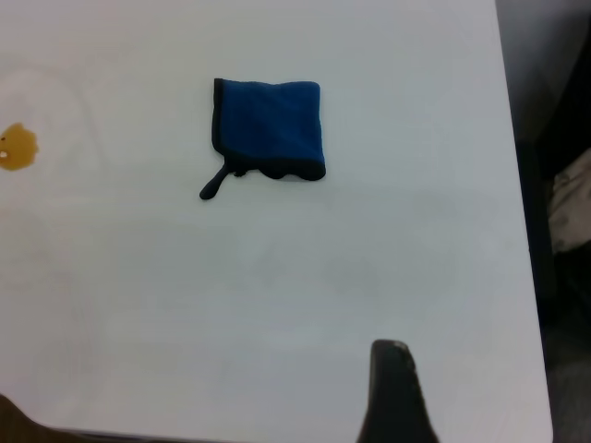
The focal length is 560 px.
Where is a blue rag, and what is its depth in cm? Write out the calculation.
Pixel: (270, 127)
Edges: (211, 139), (321, 142)
Span in pixels = √((321 - 211)² + (142 - 139)²) = 110 px
Physical span ≈ 11.2 cm
Depth = focal length · physical span / span in pixels = 560 · 11.2 / 110 = 57.0 cm
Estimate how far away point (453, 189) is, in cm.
56.0
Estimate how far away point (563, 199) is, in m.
0.832
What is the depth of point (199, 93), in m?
0.600
